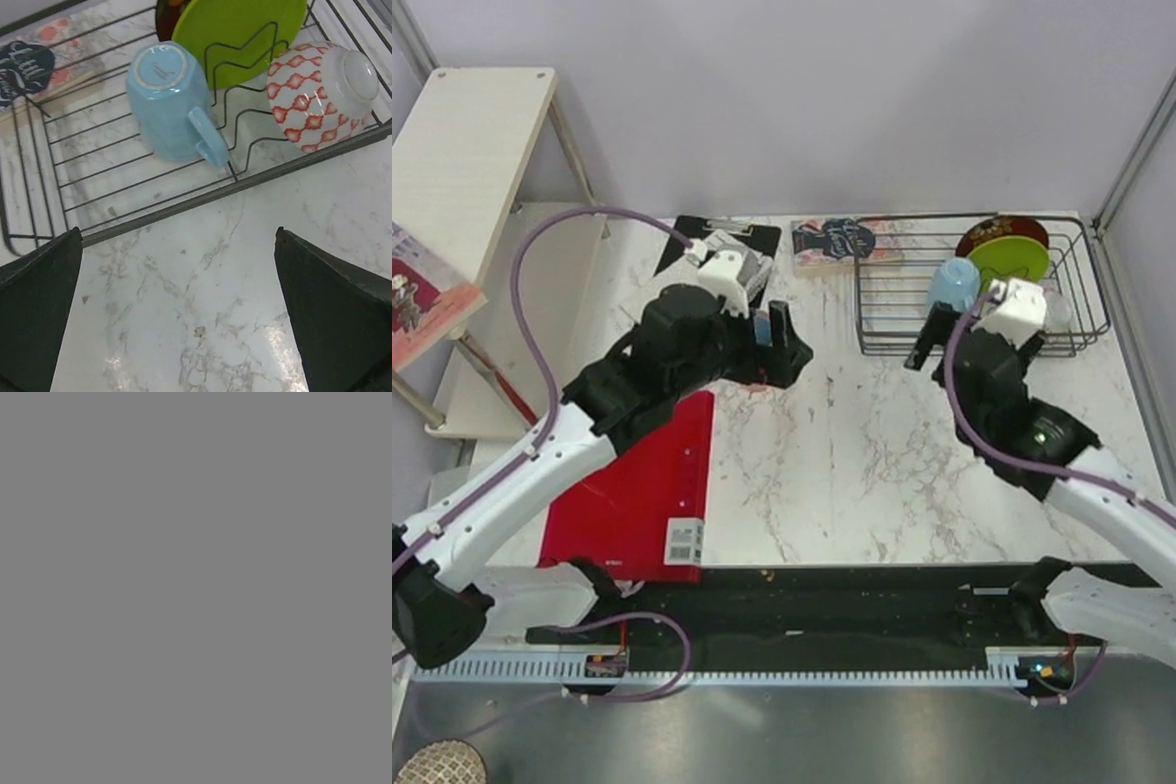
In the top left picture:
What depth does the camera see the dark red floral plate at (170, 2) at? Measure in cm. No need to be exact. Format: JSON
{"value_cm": 35}
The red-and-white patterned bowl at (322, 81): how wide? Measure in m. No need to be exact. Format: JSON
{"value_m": 0.10}
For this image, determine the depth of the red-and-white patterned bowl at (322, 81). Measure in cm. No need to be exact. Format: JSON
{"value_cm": 29}
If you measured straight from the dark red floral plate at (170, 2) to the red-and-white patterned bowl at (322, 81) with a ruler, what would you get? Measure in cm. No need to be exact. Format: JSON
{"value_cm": 17}
